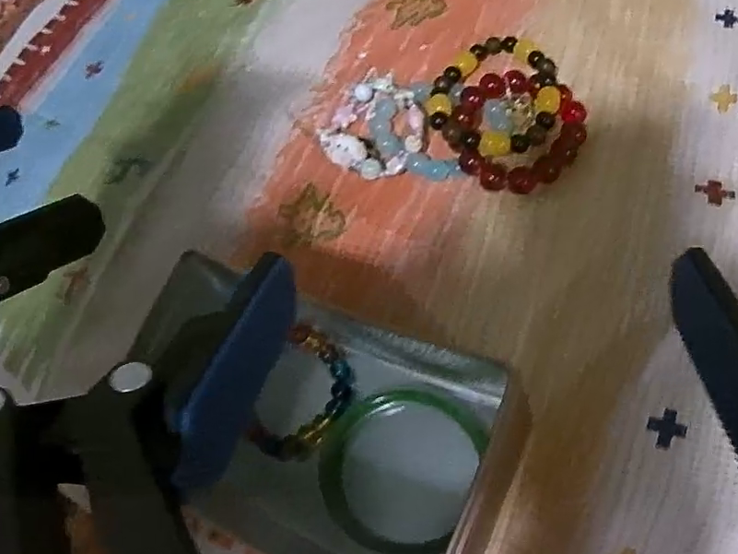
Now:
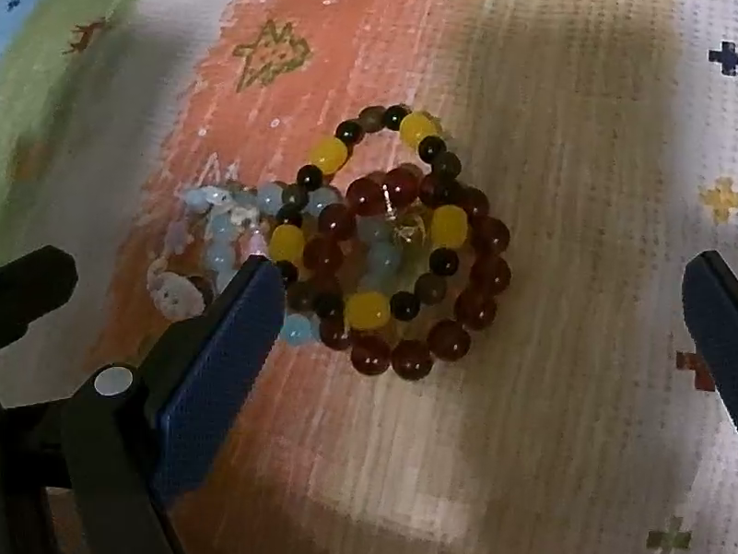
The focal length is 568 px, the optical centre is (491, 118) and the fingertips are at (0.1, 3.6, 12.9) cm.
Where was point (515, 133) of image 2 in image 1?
[589, 57]
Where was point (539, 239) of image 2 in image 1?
[604, 116]
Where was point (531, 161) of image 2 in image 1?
[599, 73]
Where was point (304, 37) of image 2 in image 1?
out of view
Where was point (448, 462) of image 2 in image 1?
[542, 249]
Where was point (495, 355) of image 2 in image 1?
[576, 180]
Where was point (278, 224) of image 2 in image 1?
[431, 96]
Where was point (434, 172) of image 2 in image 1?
[538, 72]
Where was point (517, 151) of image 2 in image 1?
[590, 67]
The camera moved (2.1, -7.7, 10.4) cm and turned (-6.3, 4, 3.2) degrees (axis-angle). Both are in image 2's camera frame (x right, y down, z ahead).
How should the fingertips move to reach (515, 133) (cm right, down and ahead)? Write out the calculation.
Match in image 1: (589, 57)
Lens distortion: small
Corrected for the turn = (589, 57) rotated by (6.3, -4, -3.2) degrees = (545, -11)
Disparity in y = -11 - 133 = -144 px
Pixels from centre = -11 - 118 = -129 px
Depth = (focal length * move down - pixels from centre * move ahead) / disparity = (568 * (-7.7) - (-129) * 10.4) / (-144) = (-4373.6 - (-1341.6)) / (-144) = -3032 / (-144) = 21.1 cm
Right of the camera = (x - centre x) * depth / focal length = (515 - 491) * 21.1 / 568 = 0.9 cm
Down from the camera = (y - centre y) * depth / focal length = (133 - 118) * 21.1 / 568 = 0.6 cm
Offset = (right, down, depth) - fingertips = (0.9, 0.6, 21.1) - (0.1, 3.6, 12.9) = (0.8, -3.0, 8.2) cm
Is that point where the fingertips would close? no
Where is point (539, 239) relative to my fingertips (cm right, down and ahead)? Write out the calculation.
Match in image 1: (604, 116)
Lens distortion: small
Corrected for the turn = (604, 116) rotated by (6.3, -4, -3.2) degrees = (562, 48)
Disparity in y = 48 - 239 = -191 px
Pixels from centre = 48 - 118 = -70 px
Depth = (focal length * move down - pixels from centre * move ahead) / disparity = (568 * (-7.7) - (-70) * 10.4) / (-191) = (-4373.6 - (-728)) / (-191) = -3645.6 / (-191) = 19.1 cm
Right of the camera = (x - centre x) * depth / focal length = (539 - 491) * 19.1 / 568 = 1.6 cm
Down from the camera = (y - centre y) * depth / focal length = (239 - 118) * 19.1 / 568 = 4.1 cm
Offset = (right, down, depth) - fingertips = (1.6, 4.1, 19.1) - (0.1, 3.6, 12.9) = (1.5, 0.5, 6.2) cm
Is that point where the fingertips would close? no
